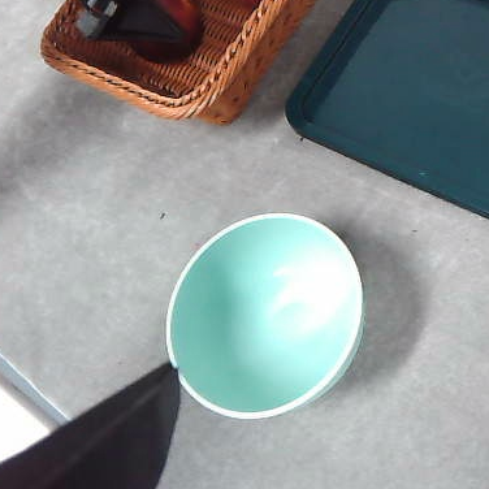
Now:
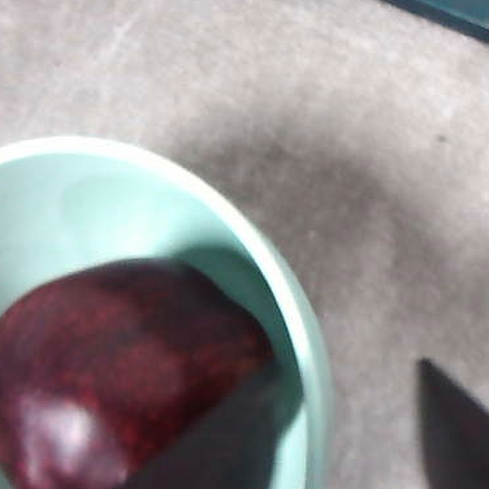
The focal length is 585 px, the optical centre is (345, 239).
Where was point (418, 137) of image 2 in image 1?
[405, 229]
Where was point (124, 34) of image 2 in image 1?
[280, 185]
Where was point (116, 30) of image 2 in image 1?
[277, 183]
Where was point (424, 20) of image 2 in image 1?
[410, 185]
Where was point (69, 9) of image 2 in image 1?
[256, 174]
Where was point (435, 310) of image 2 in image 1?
[408, 298]
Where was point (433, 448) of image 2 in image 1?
on the gripper
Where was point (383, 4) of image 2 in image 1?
[393, 178]
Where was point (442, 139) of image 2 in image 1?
[415, 231]
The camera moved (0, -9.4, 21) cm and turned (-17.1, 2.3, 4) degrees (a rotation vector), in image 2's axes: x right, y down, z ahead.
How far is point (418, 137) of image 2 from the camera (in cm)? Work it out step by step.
In image 1: (405, 229)
Lens distortion: small
With the camera's turn undone = (405, 229) rotated by (17.1, -2.3, -4) degrees = (377, 45)
Shift in y = 45 − 137 = -92 px
Pixels from centre = 45 − 239 = -194 px
Depth = (focal length × move down − pixels from centre × move ahead) ÷ shift = (585 × (-9.4) − (-194) × 21) ÷ (-92) = (-5499 − (-4074)) ÷ (-92) = -1425 ÷ (-92) = 15.5 cm
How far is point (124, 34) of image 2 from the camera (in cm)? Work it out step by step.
In image 1: (280, 185)
Lens distortion: small
With the camera's turn undone = (280, 185) rotated by (17.1, -2.3, -4) degrees = (240, 4)
Shift in x = 240 − 124 = 116 px
Pixels from centre = 240 − 345 = -105 px
Depth = (focal length × move right − pixels from centre × move ahead) ÷ shift = (585 × 0 − (-105) × 21) ÷ 116 = (0 − (-2205)) ÷ 116 = 2205 ÷ 116 = 19.0 cm
